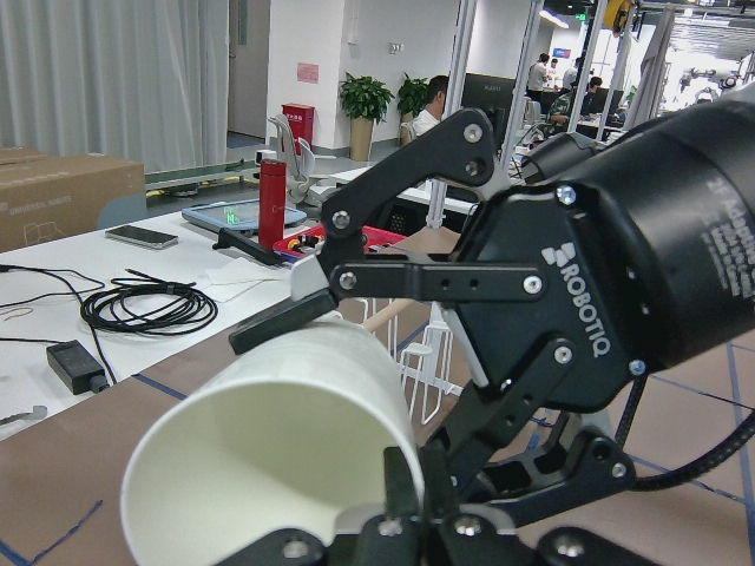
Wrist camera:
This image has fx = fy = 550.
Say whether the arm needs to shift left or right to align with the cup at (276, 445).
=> left
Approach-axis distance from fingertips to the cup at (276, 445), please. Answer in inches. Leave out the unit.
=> 1.8
